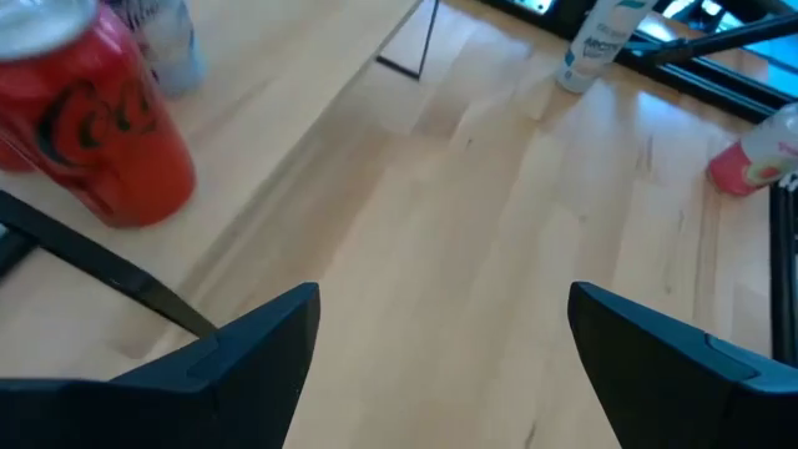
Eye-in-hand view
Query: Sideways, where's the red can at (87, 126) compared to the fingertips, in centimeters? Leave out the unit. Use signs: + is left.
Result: 14.1
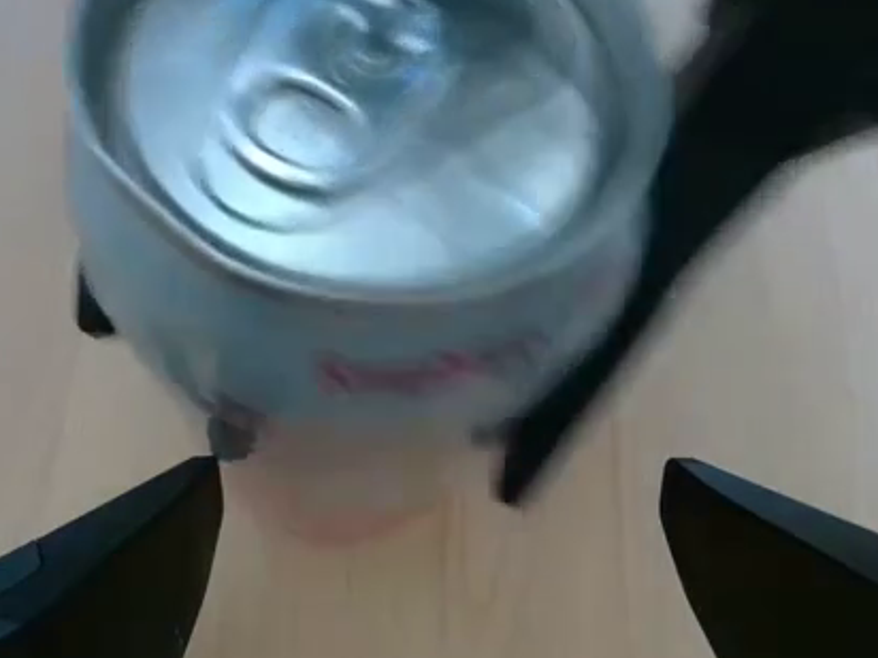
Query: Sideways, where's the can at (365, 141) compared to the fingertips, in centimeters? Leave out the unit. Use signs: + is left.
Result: 1.1
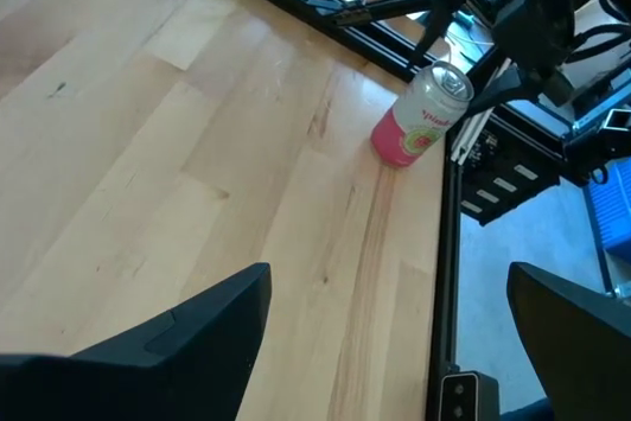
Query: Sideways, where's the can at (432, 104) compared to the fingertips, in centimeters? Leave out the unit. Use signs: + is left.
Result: -7.5
